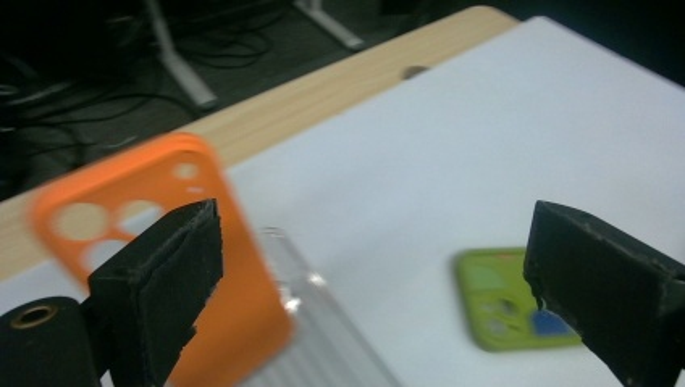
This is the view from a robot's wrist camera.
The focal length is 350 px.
Operator: Along the viewing direction, how far away is pixel x=267, y=33? In m, please. Format: JSON
Robot: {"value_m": 1.666}
Operator: If you measured from the camera, would pixel x=100, y=213 or pixel x=289, y=118 be closer? Format: JSON
Robot: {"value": "pixel x=100, y=213"}
Operator: What's the depth of pixel x=475, y=83 in this frame? In m, please. Format: JSON
Robot: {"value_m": 0.425}
Operator: Is pixel x=202, y=15 further away from the camera than pixel x=349, y=162? Format: JSON
Robot: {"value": true}
Operator: i need the depth for pixel x=407, y=97
In m, please. Format: JSON
Robot: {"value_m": 0.401}
Operator: What's the distance between pixel x=475, y=83 and pixel x=202, y=15? In m, please. Format: JSON
Robot: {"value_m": 1.702}
Operator: I'm wondering how far pixel x=267, y=33 is from pixel x=100, y=213. In m, please. Format: JSON
Robot: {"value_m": 1.571}
